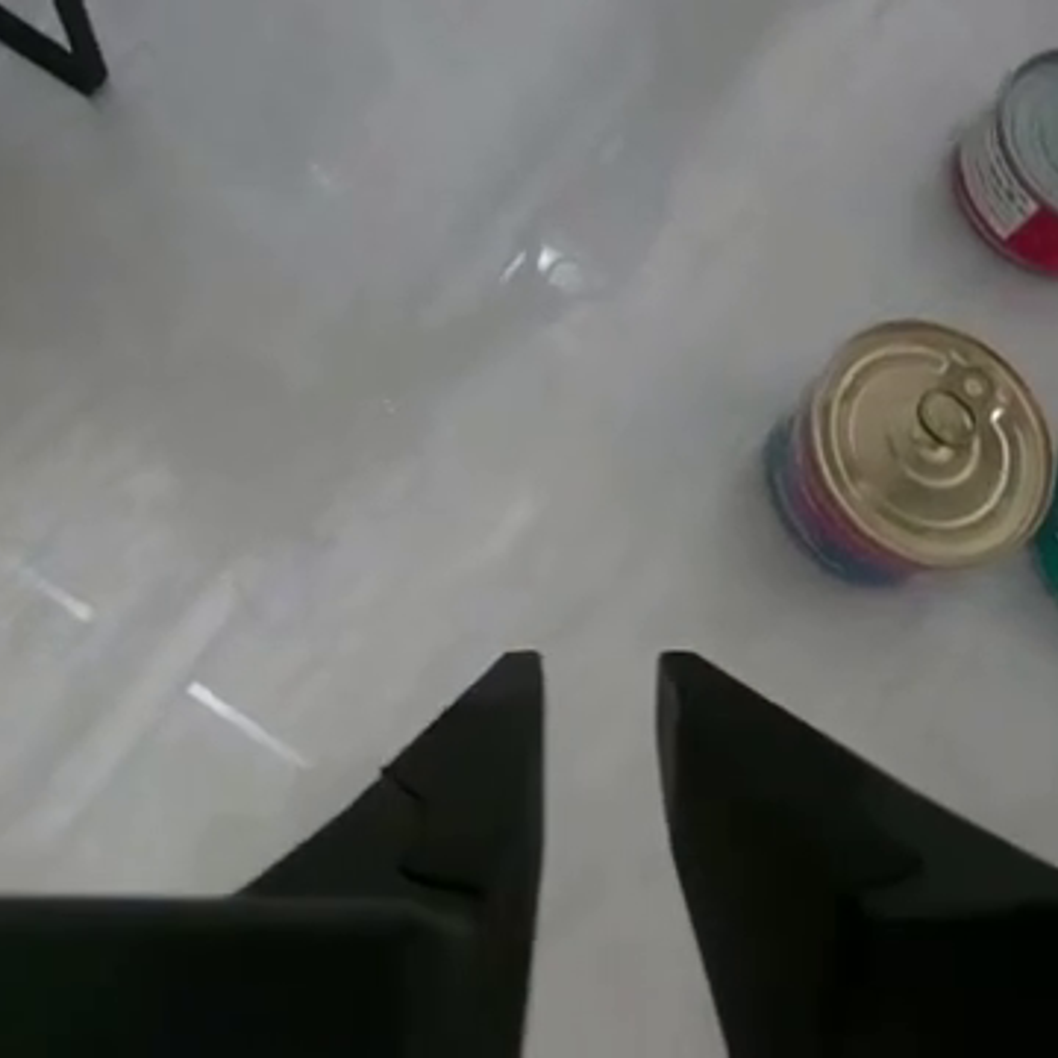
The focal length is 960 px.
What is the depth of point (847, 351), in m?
0.321
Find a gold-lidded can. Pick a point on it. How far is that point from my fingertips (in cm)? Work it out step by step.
Where the fingertips would meet: at (589, 705), depth ≈ 11.0 cm
Gold-lidded can: at (936, 442), depth ≈ 31.8 cm
Forward = object depth - fingertip depth = 31.8 - 11.0 = 20.8 cm
Right of the fingertips ≈ 13.6 cm
Down from the fingertips ≈ -5.1 cm
Total distance = √(forward² + right² + down²) = √(20.8² + 13.6² + (-5.1)²) = 25.4 cm
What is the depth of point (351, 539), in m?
0.317
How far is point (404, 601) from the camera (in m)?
0.315
